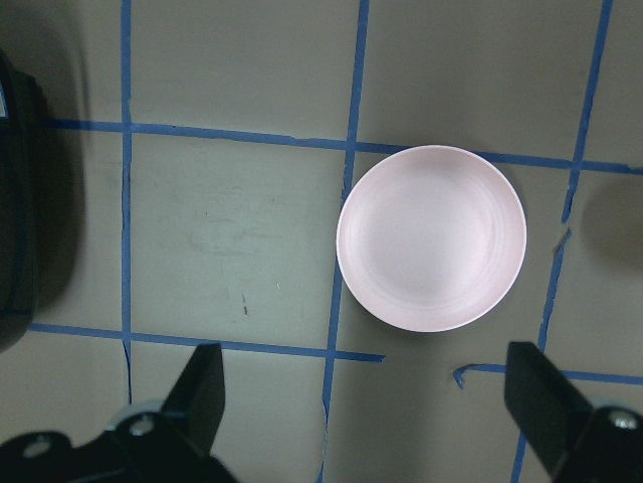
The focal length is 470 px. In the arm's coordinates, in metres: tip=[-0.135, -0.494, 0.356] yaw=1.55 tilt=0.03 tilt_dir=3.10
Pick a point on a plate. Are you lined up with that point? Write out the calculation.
Plate: at (432, 226)
Spot straight below the gripper: (348, 220)
Error right in the picture ≈ 0.092 m
Error up in the picture ≈ -0.011 m
Picture right, in the arm's axes = (cos(yaw), sin(yaw)) = (cos(1.55), sin(1.55)) = (0.021, 1.000)
Picture up, in the arm's axes = (-sin(yaw), cos(yaw)) = (-1.000, 0.021)
Move = error right × picture right + error up × picture up = 0.092 × (0.021, 1.000) + (-0.011) × (-1.000, 0.021) = (0.013, 0.092) m
Goal = tip + move = (-0.135, -0.494) + (0.013, 0.092) = (-0.122, -0.402) m
Distance to move = √(0.013² + 0.092²) = 0.093 m
Lined up (within 0.02 m)? 0.093 ≥ 0.02, so no
